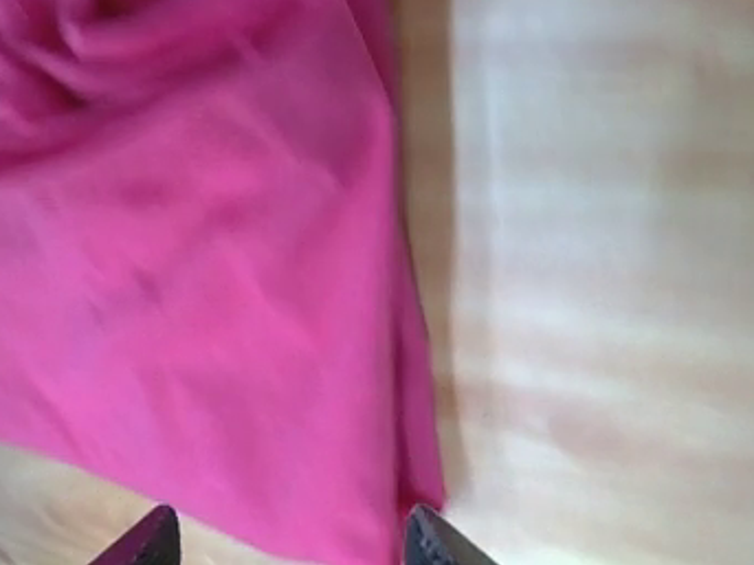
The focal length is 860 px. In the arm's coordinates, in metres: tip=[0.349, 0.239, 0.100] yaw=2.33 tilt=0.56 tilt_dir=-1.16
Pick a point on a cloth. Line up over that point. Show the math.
Cloth: pixel (102, 97)
Where the gripper would land: (471, 306)
Offset right in the picture ≈ -0.074 m
Offset up in the picture ≈ 0.048 m
Picture right, in the arm's axes = (cos(yaw), sin(yaw)) = (cos(2.33), sin(2.33)) = (-0.688, 0.725)
Picture up, in the arm's axes = (-sin(yaw), cos(yaw)) = (-0.725, -0.688)
Move = offset right × picture right + offset up × picture up = -0.074 × (-0.688, 0.725) + 0.048 × (-0.725, -0.688) = (0.016, -0.087) m
Target = tip + move = (0.349, 0.239) + (0.016, -0.087) = (0.365, 0.152) m
Distance to move = √(0.016² + (-0.087)²) = 0.088 m
Lined up before the move (within 0.02 m)? 0.088 ≥ 0.02, so no
